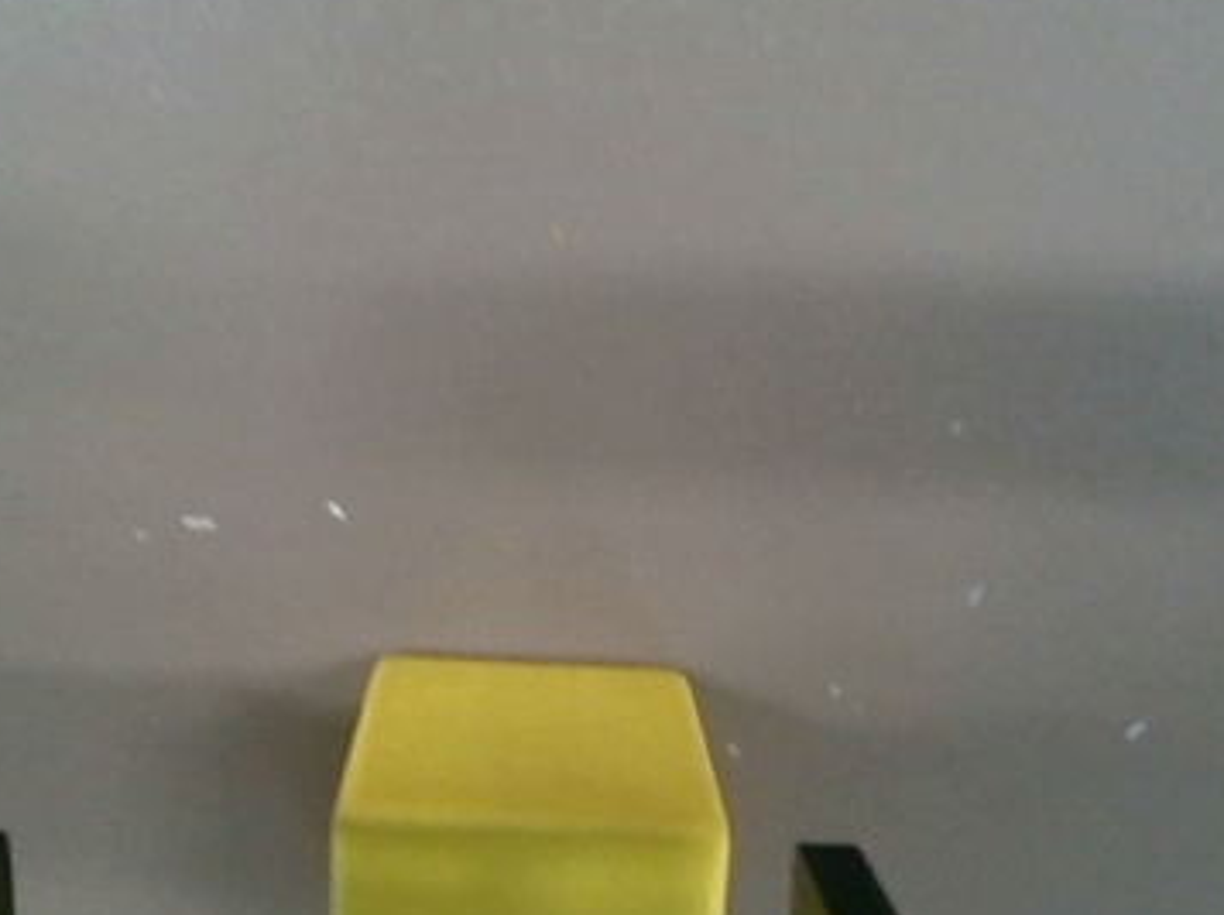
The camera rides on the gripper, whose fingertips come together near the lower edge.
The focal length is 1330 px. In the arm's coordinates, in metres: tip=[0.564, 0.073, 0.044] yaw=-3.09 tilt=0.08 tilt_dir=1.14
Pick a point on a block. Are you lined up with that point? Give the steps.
Block: pixel (529, 817)
Going straight down, the gripper lands at: (417, 860)
Gap right in the picture ≈ 0.013 m
Gap up in the picture ≈ 0.005 m
Picture right, in the arm's axes = (cos(yaw), sin(yaw)) = (cos(-3.09), sin(-3.09)) = (-0.999, -0.052)
Picture up, in the arm's axes = (-sin(yaw), cos(yaw)) = (0.052, -0.999)
Move = gap right × picture right + gap up × picture up = 0.013 × (-0.999, -0.052) + 0.005 × (0.052, -0.999) = (-0.013, -0.006) m
New position = tip + move = (0.564, 0.073) + (-0.013, -0.006) = (0.551, 0.067) m
Length of the move = √((-0.013)² + (-0.006)²) = 0.014 m
Lined up (within 0.02 m)? 0.014 < 0.02, so yes
